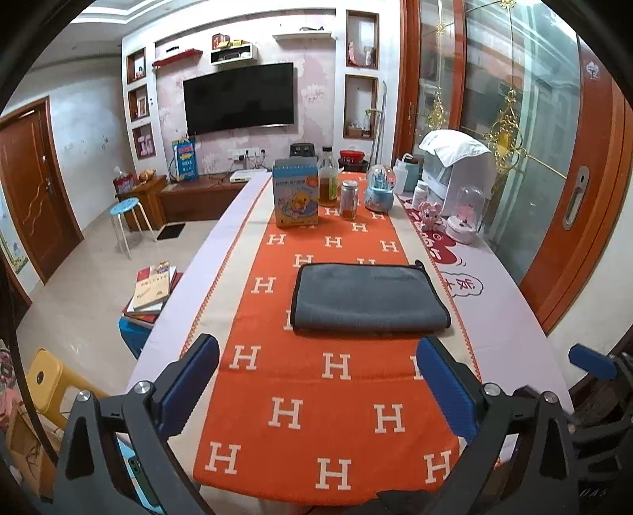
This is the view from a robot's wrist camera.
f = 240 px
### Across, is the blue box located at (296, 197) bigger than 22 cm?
Nope.

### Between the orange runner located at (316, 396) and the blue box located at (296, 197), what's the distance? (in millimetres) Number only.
500

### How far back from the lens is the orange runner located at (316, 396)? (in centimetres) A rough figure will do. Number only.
33

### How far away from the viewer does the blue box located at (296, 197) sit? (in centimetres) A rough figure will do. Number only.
65

